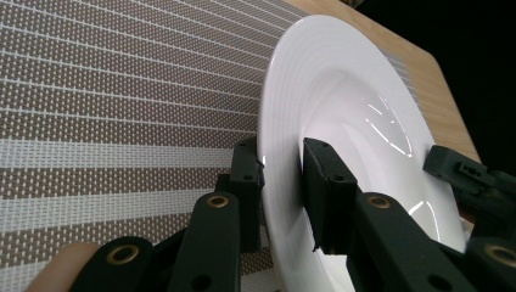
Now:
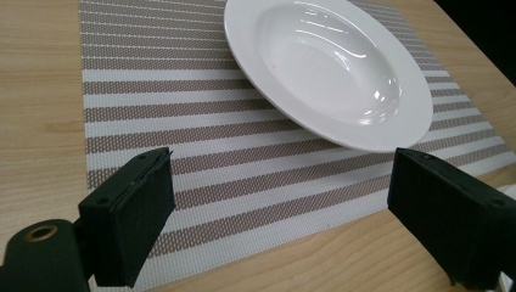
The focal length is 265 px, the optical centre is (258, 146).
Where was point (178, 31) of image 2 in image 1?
[105, 56]
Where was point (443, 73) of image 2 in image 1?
hidden
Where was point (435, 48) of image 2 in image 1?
[432, 124]
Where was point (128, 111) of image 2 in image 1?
out of view
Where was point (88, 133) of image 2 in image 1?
out of view
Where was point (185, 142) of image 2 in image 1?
out of view
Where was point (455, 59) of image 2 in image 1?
[447, 140]
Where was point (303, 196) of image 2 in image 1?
out of view
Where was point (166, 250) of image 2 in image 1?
out of view
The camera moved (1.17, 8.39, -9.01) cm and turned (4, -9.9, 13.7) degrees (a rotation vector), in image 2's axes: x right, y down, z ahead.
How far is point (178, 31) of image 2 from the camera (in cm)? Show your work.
Match in image 1: (105, 56)
Lens distortion: small
With the camera's turn undone = (105, 56) rotated by (-4, 9.9, -13.7) degrees = (150, 112)
Disparity in y = 112 - 31 = 81 px
Pixels from centre = 112 - 146 = -34 px
Depth = (focal length * move down - pixels from centre * move ahead) / disparity = (265 * 8.39 - (-34) * (-9.01)) / 81 = (2223.35 - 306.34) / 81 = 1917.01 / 81 = 23.7 cm
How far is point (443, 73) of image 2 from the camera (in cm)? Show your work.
Match in image 1: hidden, so can't triangulate
Estimated depth ~ 37.6 cm
